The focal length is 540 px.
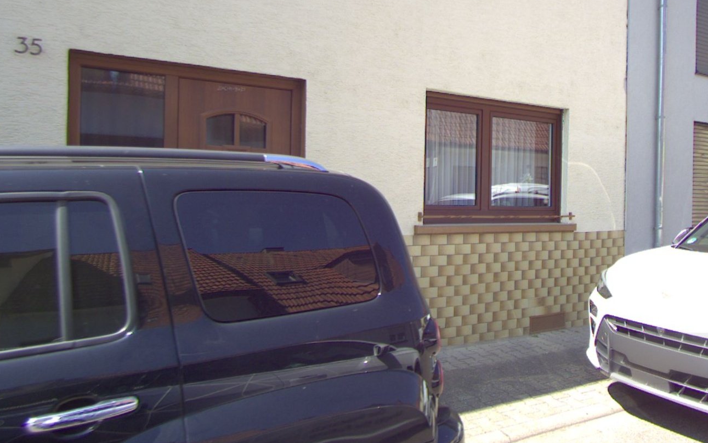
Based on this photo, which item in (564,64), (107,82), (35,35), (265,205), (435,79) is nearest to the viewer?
(265,205)

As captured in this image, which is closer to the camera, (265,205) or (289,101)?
(265,205)

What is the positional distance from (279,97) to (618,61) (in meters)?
4.37

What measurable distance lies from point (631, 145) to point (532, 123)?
1344 millimetres

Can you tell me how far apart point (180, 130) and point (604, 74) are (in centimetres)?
492

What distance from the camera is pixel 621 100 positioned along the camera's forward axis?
646 cm

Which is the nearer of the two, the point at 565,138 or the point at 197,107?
the point at 197,107

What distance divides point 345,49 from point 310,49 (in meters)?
0.34

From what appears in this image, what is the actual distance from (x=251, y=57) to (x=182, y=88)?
1.94 ft

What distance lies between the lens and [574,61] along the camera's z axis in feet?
20.1

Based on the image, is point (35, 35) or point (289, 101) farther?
point (289, 101)

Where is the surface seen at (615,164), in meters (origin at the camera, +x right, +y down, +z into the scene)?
(3.29, -0.68, 6.47)

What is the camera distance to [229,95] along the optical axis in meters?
4.62

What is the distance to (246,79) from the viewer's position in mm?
4602

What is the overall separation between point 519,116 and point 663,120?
2.30 m

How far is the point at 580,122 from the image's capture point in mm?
6121

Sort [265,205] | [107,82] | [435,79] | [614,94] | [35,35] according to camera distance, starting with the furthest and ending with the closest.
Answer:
[614,94] → [435,79] → [107,82] → [35,35] → [265,205]

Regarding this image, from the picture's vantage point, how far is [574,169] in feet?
20.3

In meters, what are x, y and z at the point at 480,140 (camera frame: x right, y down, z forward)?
(1.39, -0.86, 5.78)

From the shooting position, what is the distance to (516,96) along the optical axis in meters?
5.74

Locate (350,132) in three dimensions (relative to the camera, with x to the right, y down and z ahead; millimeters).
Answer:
(-23, -786, 4939)

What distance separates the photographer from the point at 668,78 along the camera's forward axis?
685 cm

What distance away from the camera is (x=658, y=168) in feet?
22.0
